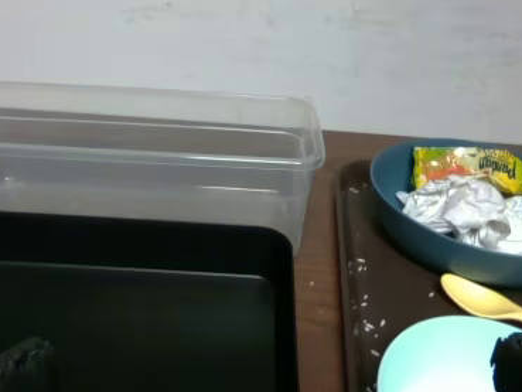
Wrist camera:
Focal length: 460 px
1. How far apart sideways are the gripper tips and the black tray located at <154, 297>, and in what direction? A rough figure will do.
8 cm left, roughly.
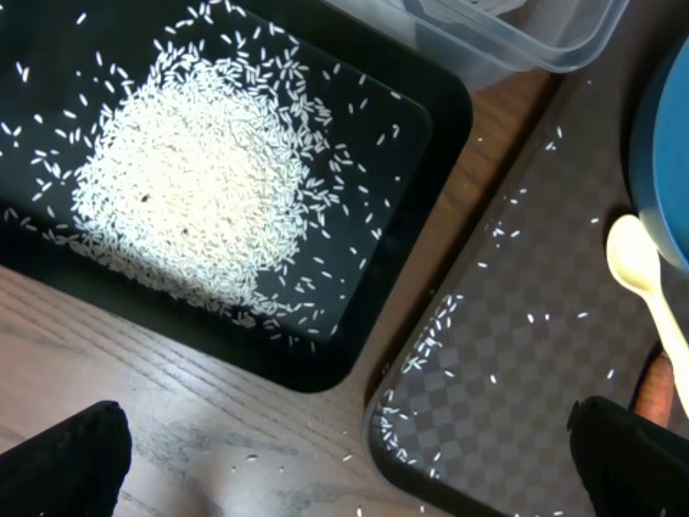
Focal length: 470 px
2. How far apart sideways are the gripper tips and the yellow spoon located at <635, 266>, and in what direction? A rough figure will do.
18 cm right, roughly.
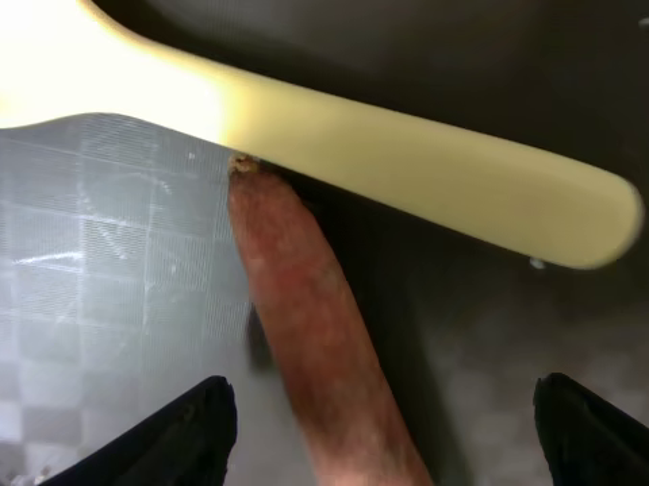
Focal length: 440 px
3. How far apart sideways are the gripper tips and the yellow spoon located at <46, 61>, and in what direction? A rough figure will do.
5 cm left, roughly.
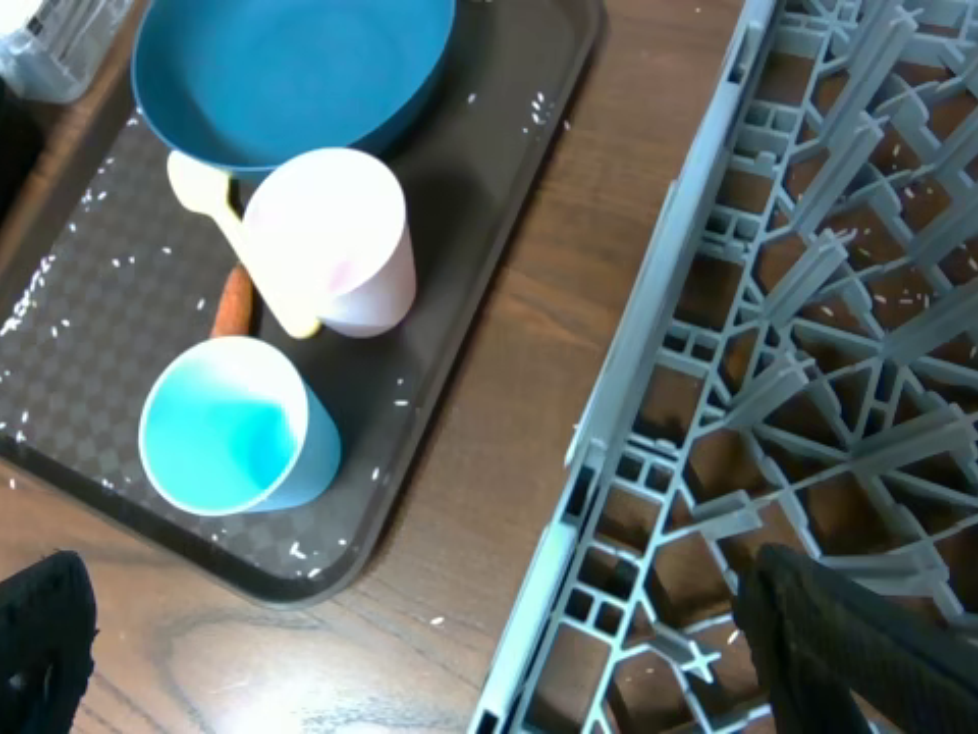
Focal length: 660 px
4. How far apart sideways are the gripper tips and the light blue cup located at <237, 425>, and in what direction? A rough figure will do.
9 cm left, roughly.
